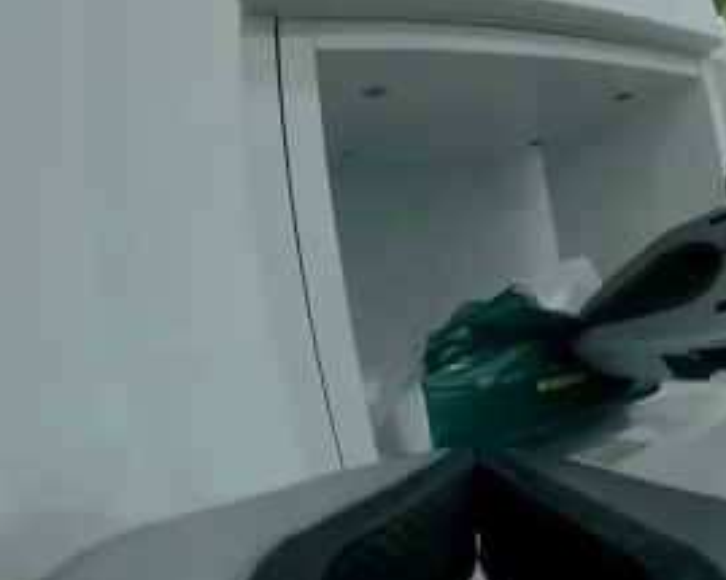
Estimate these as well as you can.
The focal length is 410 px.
What's the depth to the spot at pixel x=295, y=36?
Answer:
6.2 inches
How far does the spot at pixel x=282, y=9 lie from the point of view of this shot?
Answer:
6.0 inches
Please compare the spot at pixel x=203, y=71 and the spot at pixel x=473, y=171 and say which is nearer to the camera.
Answer:
The spot at pixel x=203, y=71
Say the depth of the spot at pixel x=703, y=376.
Answer:
5.3 inches
what's the real distance the spot at pixel x=597, y=68 to the spot at pixel x=282, y=9
Answer:
6.8 inches
